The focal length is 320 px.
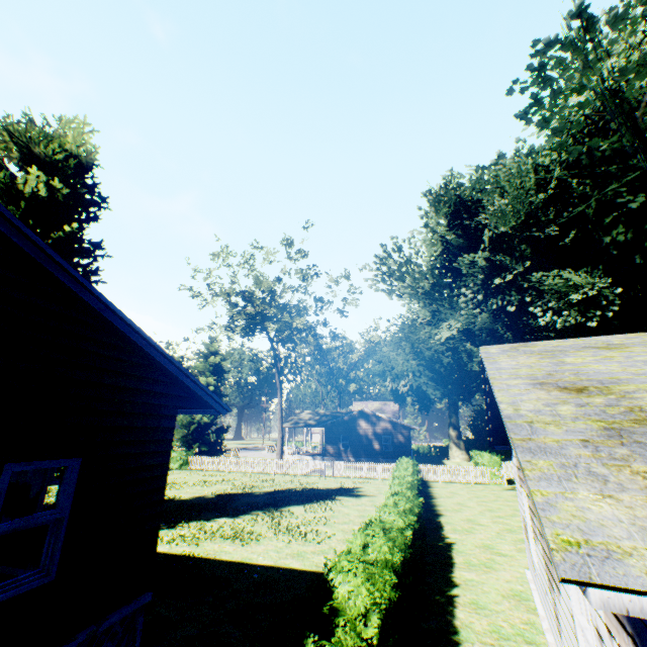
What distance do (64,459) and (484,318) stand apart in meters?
23.2

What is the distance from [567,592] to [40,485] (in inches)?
399

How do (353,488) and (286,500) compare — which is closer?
(286,500)

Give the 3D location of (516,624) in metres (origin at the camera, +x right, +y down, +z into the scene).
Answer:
(4.29, 6.70, 7.21)

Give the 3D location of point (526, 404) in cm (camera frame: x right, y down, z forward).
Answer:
(180, 72, 288)

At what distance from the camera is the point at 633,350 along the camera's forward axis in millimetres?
4727

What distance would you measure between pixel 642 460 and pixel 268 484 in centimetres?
2694

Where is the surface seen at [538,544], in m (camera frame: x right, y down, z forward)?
(4.45, 4.58, 6.71)

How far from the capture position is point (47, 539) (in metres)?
6.88

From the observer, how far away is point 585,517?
4.39 ft

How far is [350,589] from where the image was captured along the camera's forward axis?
16.1 ft

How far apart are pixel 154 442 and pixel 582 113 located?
697 inches

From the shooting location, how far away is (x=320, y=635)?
4.14m

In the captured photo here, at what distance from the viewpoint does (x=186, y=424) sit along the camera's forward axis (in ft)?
129

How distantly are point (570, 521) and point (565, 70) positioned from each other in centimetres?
1683

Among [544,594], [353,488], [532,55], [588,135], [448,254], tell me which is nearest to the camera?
[544,594]

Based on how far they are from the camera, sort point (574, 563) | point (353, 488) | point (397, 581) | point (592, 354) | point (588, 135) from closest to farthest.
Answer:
point (574, 563) < point (592, 354) < point (397, 581) < point (588, 135) < point (353, 488)

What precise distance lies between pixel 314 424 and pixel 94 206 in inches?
1264

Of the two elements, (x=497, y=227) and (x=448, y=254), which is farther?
(x=448, y=254)

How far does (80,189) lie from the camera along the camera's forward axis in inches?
677

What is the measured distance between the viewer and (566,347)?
579 cm

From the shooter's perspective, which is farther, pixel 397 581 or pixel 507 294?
pixel 507 294

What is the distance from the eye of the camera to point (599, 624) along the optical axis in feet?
9.94
